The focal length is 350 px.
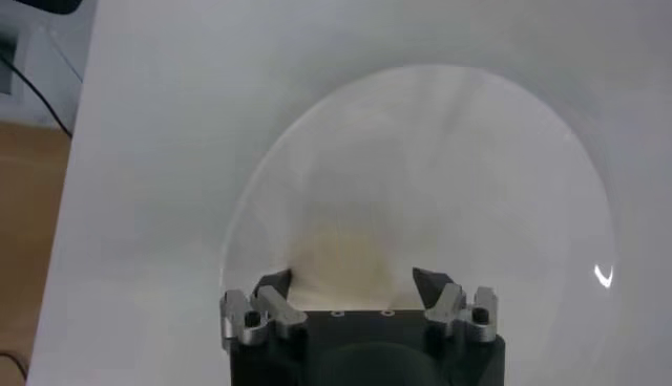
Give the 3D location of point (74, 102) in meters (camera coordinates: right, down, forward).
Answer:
(-0.524, -0.193, 0.678)

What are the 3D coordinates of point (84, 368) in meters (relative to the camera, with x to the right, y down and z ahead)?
(-0.169, 0.112, 0.227)

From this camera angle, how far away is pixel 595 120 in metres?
0.30

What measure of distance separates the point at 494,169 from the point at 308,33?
0.572 ft

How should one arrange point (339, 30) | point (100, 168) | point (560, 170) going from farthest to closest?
point (560, 170), point (339, 30), point (100, 168)

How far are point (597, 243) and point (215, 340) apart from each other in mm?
310

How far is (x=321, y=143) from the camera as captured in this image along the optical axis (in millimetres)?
233

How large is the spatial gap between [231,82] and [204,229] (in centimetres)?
10.2

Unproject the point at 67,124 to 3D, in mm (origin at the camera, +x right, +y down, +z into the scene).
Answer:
(-545, -151, 688)

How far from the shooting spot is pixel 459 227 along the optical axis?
273mm

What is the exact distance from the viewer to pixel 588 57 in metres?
0.29

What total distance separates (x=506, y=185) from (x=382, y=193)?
104 millimetres

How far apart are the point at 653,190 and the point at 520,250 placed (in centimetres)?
15.4

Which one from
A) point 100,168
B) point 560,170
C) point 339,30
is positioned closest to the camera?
point 100,168

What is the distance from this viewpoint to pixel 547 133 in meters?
0.26

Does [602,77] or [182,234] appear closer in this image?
[182,234]

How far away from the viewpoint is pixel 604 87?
0.30m

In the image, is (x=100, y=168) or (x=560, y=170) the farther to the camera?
(x=560, y=170)

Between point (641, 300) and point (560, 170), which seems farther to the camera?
point (641, 300)

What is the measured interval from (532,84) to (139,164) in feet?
1.00

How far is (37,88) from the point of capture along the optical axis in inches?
25.82

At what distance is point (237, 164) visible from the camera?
239mm

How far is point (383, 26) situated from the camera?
255 millimetres
